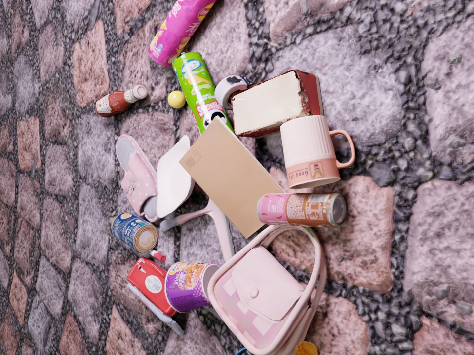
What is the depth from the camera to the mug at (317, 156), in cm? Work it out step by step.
Edge pixels: (283, 152), (355, 152)
Physical span parallel to the image plane ≈ 11.8 cm
Apparent span = 355 - 283 = 72 px
Focal length ≈ 450 px
Depth = focal length × physical span / apparent span = 450 × 11.8 / 72 = 73.8 cm
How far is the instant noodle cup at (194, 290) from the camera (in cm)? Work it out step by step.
Edge pixels: (168, 270), (217, 269)
Physical span parallel to the image plane ≈ 10.5 cm
Apparent span = √((217 - 168)² + (270 - 269)²) = 49 px
Depth = focal length × physical span / apparent span = 450 × 10.5 / 49 = 96.4 cm
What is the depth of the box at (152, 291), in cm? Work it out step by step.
Edge pixels: (127, 277), (184, 334)
Physical span parallel to the image plane ≈ 20.0 cm
Apparent span = √((184 - 127)² + (334 - 277)²) = 81 px
Depth = focal length × physical span / apparent span = 450 × 20.0 / 81 = 111.1 cm
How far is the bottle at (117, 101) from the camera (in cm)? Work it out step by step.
Edge pixels: (96, 112), (146, 88)
Physical span parallel to the image plane ≈ 14.6 cm
Apparent span = √((146 - 96)² + (112 - 88)²) = 55 px
Depth = focal length × physical span / apparent span = 450 × 14.6 / 55 = 119.5 cm
